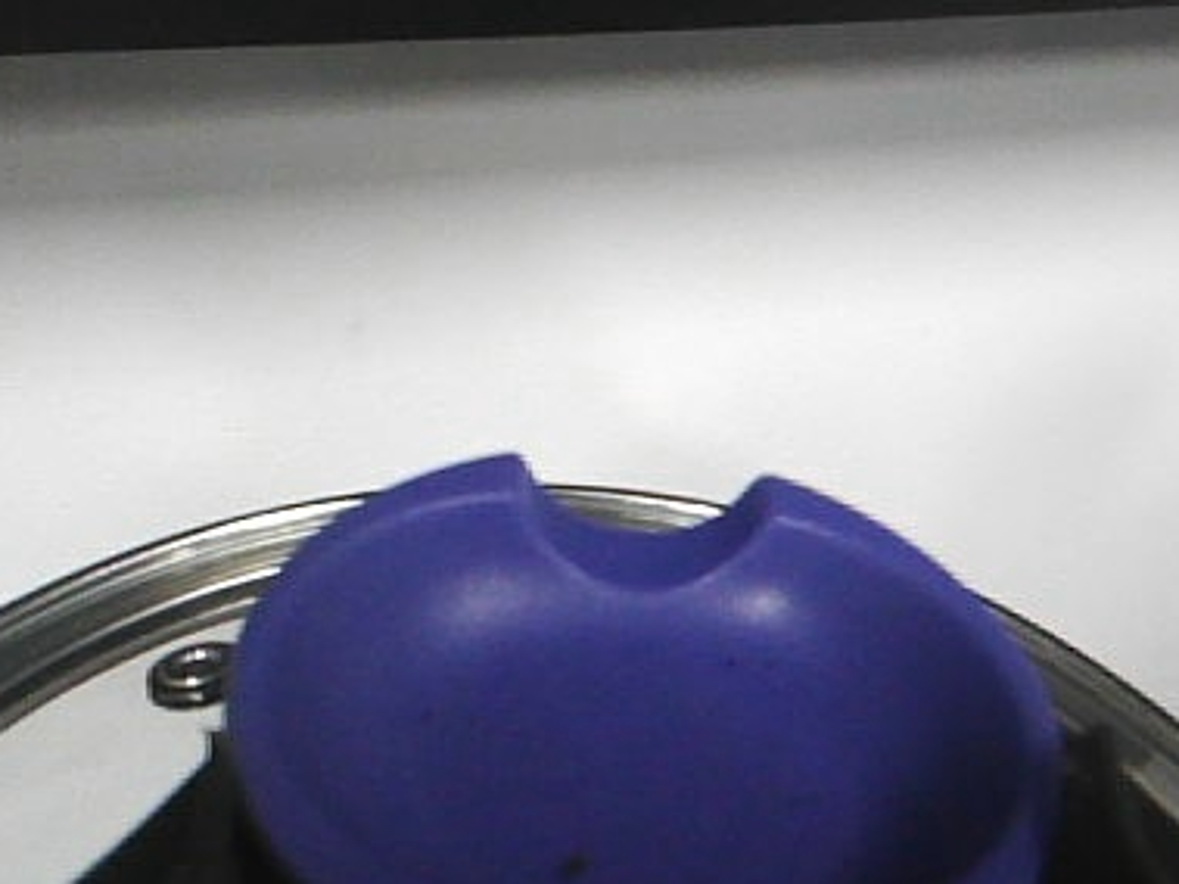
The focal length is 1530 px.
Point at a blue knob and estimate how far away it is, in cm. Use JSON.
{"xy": [685, 795], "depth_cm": 11.7}
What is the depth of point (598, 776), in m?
0.117
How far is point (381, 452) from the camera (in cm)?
33.2
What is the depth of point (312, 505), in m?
0.188
